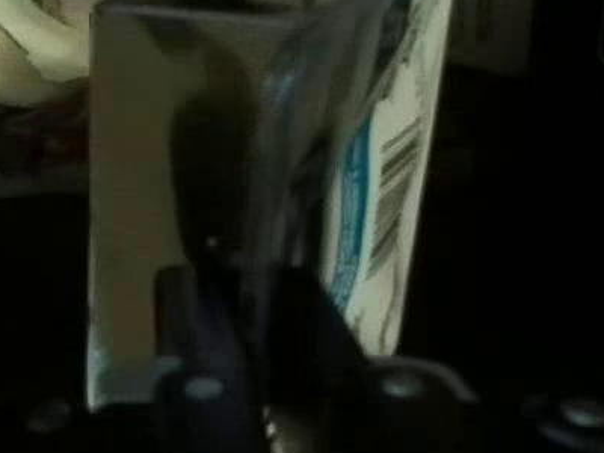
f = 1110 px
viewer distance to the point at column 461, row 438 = 0.118 m.
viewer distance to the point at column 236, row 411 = 0.119 m.
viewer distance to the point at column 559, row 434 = 0.126 m.
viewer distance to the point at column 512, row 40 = 0.362 m.
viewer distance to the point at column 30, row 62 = 0.394 m.
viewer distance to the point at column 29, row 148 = 0.407 m.
